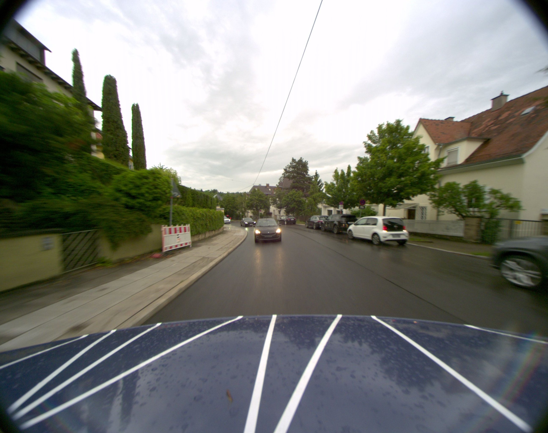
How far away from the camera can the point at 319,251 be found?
895 centimetres

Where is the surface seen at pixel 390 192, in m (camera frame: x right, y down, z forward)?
(7.43, -1.69, 12.36)

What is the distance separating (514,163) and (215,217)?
19.3 m

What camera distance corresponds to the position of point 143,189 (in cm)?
657

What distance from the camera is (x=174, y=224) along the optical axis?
8404mm

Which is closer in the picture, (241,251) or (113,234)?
(113,234)

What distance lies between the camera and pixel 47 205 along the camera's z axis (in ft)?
19.5

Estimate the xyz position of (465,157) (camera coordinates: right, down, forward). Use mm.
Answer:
(13995, -4473, 14156)

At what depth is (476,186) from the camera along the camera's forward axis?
11.2 meters

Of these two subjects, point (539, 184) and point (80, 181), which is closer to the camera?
point (80, 181)

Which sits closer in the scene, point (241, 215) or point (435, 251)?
point (435, 251)

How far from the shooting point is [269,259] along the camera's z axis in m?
7.78

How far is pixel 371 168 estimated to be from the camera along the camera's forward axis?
12277 mm

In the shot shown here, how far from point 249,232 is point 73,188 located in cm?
1528

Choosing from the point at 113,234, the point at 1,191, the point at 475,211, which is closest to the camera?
the point at 1,191

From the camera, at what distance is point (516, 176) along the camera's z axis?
11347 mm

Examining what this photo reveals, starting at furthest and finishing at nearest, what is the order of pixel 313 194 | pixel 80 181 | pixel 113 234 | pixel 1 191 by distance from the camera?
1. pixel 313 194
2. pixel 80 181
3. pixel 113 234
4. pixel 1 191

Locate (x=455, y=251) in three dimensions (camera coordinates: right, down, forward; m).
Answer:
(8.90, 1.59, 9.49)

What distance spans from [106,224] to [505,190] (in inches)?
788

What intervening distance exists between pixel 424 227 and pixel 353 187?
5985mm

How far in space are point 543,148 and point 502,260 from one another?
1341 centimetres

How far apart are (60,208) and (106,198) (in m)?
1.34

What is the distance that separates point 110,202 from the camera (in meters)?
6.47
